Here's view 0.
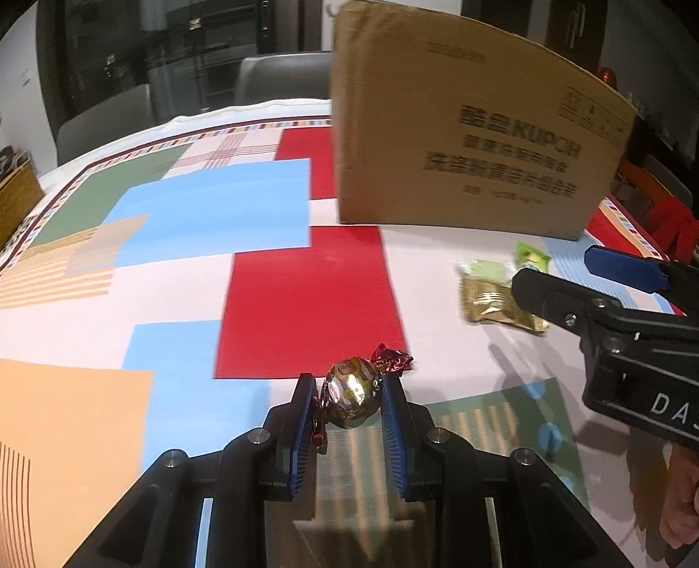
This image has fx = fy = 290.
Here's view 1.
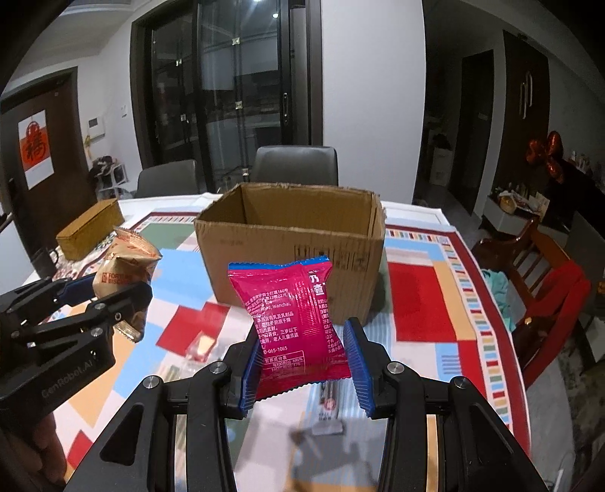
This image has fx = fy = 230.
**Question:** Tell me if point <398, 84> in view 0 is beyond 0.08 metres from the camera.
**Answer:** Yes.

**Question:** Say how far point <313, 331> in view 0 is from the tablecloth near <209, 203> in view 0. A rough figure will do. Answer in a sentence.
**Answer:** Going straight from point <313, 331> in view 0 to the tablecloth near <209, 203> in view 0 covers 0.16 metres.

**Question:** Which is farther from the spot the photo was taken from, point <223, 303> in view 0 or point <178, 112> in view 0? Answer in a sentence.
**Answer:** Given point <223, 303> in view 0 and point <178, 112> in view 0, the farther one from the lens is point <178, 112> in view 0.

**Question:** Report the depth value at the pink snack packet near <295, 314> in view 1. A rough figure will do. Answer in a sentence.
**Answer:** The camera is separated from the pink snack packet near <295, 314> in view 1 by 0.10 metres.

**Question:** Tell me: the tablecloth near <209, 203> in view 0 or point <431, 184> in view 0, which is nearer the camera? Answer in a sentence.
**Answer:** Between point <431, 184> in view 0 and the tablecloth near <209, 203> in view 0, the nearer to the camera turns out to be point <431, 184> in view 0.

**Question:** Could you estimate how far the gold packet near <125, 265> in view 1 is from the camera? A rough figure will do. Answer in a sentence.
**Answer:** The distance between the lens and the gold packet near <125, 265> in view 1 is 0.12 metres.

